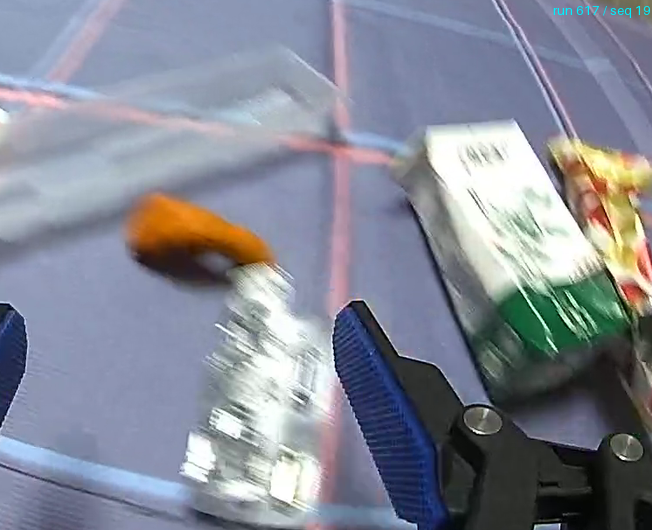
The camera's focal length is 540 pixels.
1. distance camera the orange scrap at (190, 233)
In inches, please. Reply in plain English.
Roughly 6.7 in from the viewpoint.
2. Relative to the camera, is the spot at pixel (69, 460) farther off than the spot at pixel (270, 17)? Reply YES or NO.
NO
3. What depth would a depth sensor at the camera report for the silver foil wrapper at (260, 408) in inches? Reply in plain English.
About 5.4 in from the camera.
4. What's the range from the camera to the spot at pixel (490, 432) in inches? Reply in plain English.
It's about 3.2 in away.
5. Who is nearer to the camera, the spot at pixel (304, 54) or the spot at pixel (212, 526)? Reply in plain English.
The closer one is the spot at pixel (212, 526).
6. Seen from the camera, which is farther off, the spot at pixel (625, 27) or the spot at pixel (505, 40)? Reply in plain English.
The spot at pixel (625, 27) is further.
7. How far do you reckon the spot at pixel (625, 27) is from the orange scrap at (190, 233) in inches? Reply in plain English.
Straight line: 22.2 in.
